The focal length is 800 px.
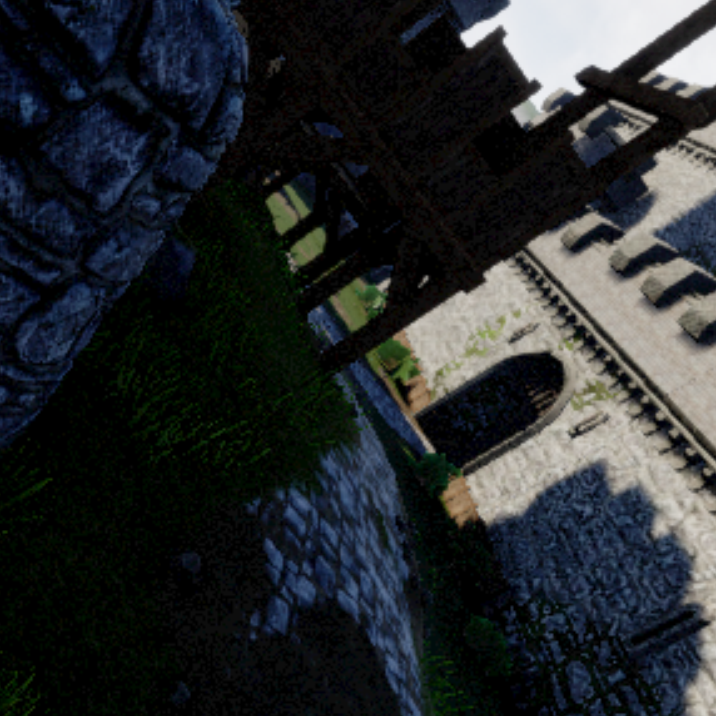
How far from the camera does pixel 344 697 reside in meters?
8.57

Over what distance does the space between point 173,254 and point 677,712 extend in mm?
18626

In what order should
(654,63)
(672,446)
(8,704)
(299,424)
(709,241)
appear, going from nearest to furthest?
(8,704) < (299,424) < (654,63) < (672,446) < (709,241)

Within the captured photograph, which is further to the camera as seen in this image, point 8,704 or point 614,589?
point 614,589

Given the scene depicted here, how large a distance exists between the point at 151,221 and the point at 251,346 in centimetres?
528

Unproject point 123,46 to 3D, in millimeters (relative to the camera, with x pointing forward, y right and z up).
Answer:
(4493, -1404, 1874)

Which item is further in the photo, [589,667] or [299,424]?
[589,667]

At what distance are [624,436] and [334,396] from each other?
773 inches

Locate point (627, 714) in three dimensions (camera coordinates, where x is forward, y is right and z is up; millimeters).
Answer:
(22568, 6381, -8776)

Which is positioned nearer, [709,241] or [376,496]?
[376,496]

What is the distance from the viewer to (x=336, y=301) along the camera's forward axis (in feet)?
125

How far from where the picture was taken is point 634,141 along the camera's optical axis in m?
12.7

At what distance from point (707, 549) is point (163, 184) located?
23.0m

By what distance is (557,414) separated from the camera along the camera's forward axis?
3199 centimetres

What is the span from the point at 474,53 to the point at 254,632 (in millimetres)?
8307

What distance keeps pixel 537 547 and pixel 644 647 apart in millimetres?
5129

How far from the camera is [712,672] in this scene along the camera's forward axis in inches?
875

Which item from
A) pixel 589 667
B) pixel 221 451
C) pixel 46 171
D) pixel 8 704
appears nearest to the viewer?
pixel 46 171

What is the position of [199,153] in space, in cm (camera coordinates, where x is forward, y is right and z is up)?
(526, -110, 140)

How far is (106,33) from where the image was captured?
439cm

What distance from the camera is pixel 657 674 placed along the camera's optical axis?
22.9 m

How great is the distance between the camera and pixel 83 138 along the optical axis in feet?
14.9

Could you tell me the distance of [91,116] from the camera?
14.8 ft
